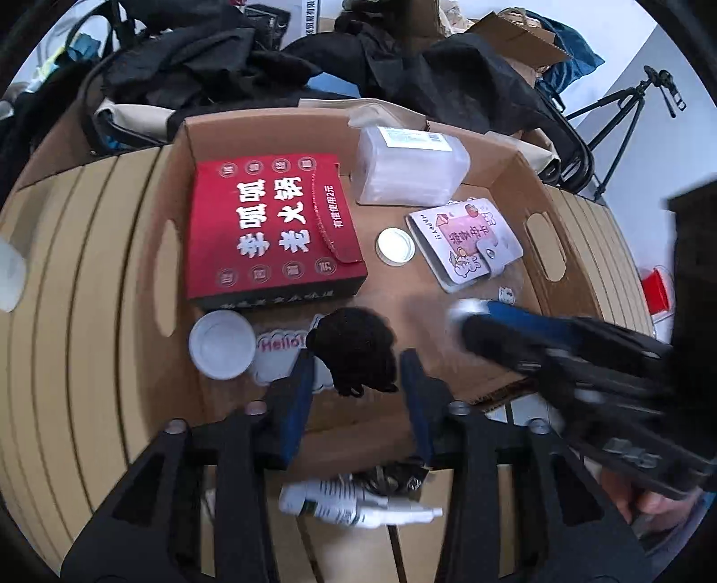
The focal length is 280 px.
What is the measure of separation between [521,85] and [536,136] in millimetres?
249

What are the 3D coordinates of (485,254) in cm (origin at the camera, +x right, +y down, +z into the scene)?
(10.8, -2.5, 21.0)

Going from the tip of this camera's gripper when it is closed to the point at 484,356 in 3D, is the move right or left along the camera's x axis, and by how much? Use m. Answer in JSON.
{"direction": "right", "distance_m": 0.057}

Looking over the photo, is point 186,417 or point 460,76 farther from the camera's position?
point 460,76

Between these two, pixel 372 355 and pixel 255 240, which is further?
pixel 255 240

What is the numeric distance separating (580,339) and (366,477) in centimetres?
13.5

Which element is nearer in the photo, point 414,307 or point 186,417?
point 186,417

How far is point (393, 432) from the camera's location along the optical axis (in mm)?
101

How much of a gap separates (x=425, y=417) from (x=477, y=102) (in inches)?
13.87

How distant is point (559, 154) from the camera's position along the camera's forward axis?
38.3 centimetres

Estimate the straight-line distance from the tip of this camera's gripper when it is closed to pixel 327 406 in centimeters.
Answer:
5.0

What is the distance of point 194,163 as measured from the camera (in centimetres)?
15.8

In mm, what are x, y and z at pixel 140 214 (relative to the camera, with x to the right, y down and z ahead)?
(-180, -60, 174)

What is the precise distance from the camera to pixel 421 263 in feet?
0.697

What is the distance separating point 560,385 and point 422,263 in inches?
5.98

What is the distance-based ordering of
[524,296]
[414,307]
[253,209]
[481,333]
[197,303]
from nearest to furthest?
[481,333] → [197,303] → [253,209] → [414,307] → [524,296]

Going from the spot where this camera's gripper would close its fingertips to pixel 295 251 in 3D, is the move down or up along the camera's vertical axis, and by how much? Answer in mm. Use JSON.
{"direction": "up", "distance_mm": 54}

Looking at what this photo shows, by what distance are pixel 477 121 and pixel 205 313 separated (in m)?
0.348

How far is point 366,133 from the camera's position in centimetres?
17.2

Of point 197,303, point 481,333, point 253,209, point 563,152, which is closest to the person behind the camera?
point 481,333

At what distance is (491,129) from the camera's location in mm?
296

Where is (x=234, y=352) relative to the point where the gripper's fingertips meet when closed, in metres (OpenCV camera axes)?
(-0.067, 0.002, 0.010)

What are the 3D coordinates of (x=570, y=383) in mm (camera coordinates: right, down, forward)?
(73, 33, 68)

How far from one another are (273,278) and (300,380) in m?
0.070

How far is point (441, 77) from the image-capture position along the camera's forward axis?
0.809 feet

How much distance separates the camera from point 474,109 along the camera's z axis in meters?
0.267

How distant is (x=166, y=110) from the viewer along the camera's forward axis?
22.7 centimetres
